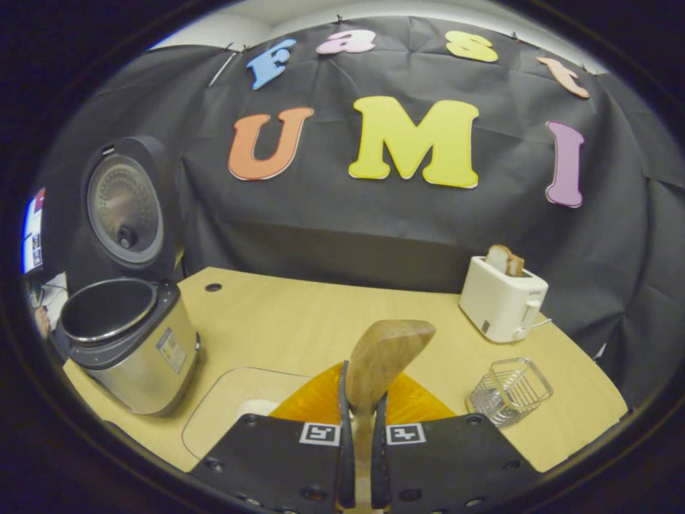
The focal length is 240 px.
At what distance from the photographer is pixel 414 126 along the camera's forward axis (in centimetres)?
55.8

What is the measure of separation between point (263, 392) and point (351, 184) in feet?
2.014

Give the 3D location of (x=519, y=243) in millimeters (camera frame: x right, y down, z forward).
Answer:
(513, -61, 544)

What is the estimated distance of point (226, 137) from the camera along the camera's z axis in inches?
29.00

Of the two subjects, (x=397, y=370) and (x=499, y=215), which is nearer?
(x=397, y=370)

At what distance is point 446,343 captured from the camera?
414 mm

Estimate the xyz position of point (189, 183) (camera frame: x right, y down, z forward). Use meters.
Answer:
(-0.682, -0.387, 0.836)

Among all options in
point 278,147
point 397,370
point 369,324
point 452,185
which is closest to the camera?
point 397,370

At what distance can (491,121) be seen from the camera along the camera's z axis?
1.541 ft

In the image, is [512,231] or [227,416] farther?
[512,231]

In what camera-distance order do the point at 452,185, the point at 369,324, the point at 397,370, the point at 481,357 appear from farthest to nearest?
1. the point at 452,185
2. the point at 369,324
3. the point at 481,357
4. the point at 397,370

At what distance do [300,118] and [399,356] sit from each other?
0.823 m

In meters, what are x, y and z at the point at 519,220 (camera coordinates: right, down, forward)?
(0.498, -0.135, 0.523)

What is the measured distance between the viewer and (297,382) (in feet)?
0.999

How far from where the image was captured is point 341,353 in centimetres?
38.4

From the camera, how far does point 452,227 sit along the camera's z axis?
594 millimetres

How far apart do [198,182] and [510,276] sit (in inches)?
44.92

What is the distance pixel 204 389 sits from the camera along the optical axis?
0.256m

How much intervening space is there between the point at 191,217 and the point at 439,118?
1.029 metres

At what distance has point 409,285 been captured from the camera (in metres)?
0.687

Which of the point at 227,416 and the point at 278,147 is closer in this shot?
the point at 227,416

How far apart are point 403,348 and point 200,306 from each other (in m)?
0.598

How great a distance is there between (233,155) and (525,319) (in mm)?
1052
